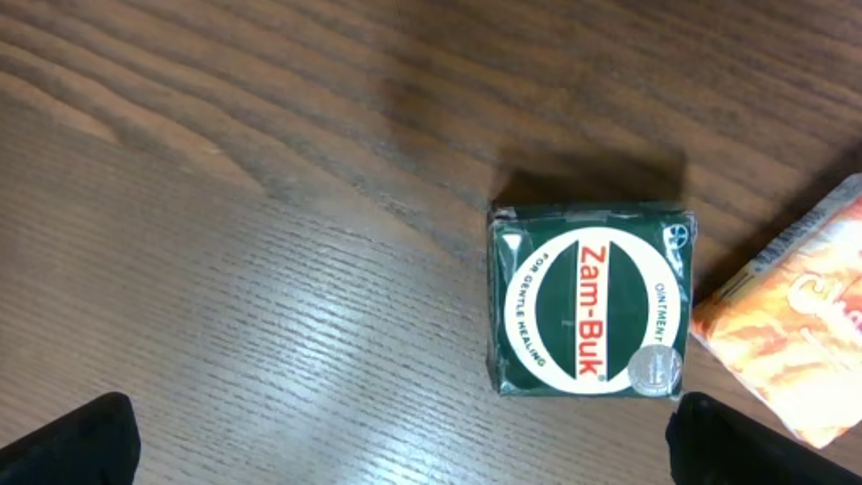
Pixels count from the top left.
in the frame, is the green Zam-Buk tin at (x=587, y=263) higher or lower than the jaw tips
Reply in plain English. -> The green Zam-Buk tin at (x=587, y=263) is higher in the frame.
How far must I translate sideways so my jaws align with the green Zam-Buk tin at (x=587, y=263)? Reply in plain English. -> Should be 6.0 centimeters to the right.
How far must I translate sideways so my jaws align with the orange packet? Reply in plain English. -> Should be 12.9 centimeters to the right.
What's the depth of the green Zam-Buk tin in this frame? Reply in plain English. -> The green Zam-Buk tin sits about 17.2 centimeters away.
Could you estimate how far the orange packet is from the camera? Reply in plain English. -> 16.6 centimeters or so.
